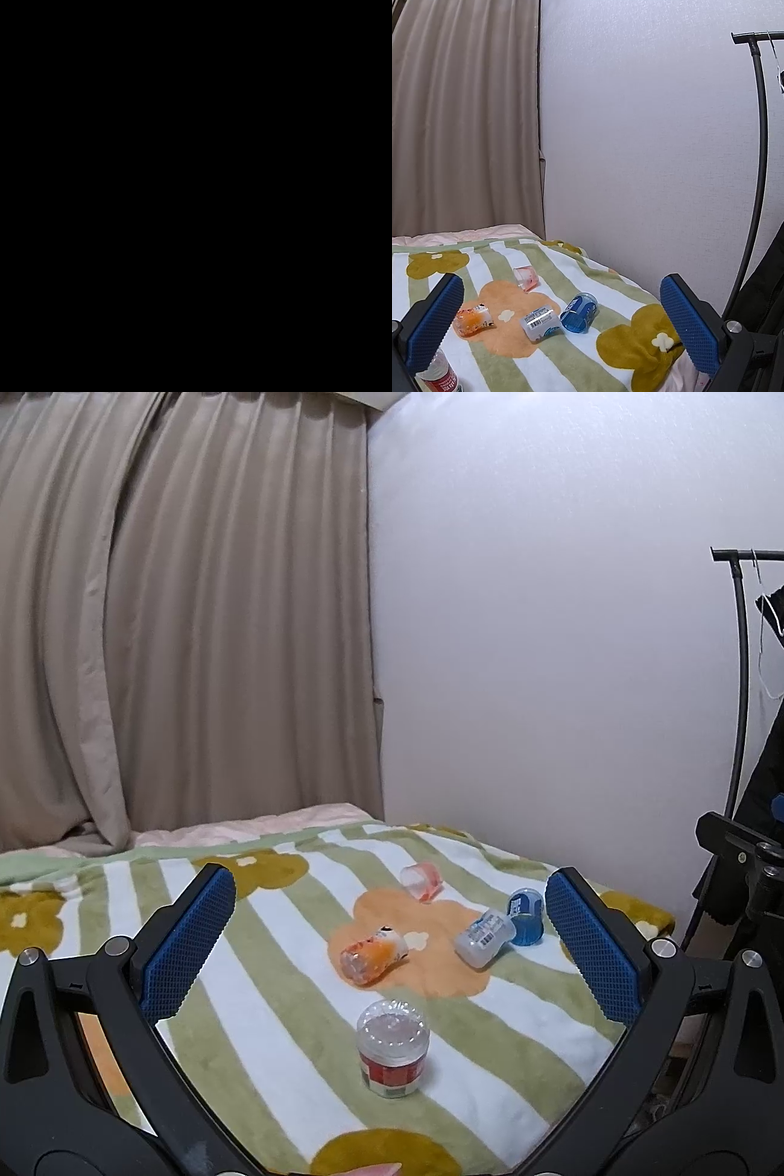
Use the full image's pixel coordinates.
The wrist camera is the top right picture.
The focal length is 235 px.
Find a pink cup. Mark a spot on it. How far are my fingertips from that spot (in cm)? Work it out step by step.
Where the fingertips would meet: pixel (562, 273), depth: about 12.9 cm
Pink cup: pixel (526, 277), depth: about 63.0 cm
Forward = object depth - fingertip depth = 63.0 - 12.9 = 50.1 cm
Right of the fingertips: about -9.7 cm
Down from the fingertips: about 15.5 cm
Straight-line distance = sqrt(forward^2 + right^2 + down^2) = sqrt(50.1^2 + (-9.7)^2 + 15.5^2) = 53.3 cm
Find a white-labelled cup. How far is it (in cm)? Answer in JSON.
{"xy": [541, 324], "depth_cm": 43.3}
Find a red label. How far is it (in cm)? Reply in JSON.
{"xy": [441, 376], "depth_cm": 24.2}
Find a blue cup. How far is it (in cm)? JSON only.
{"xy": [579, 311], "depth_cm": 47.0}
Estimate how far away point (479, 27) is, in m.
1.033
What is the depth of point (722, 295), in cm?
52.3
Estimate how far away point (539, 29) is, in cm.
123.6
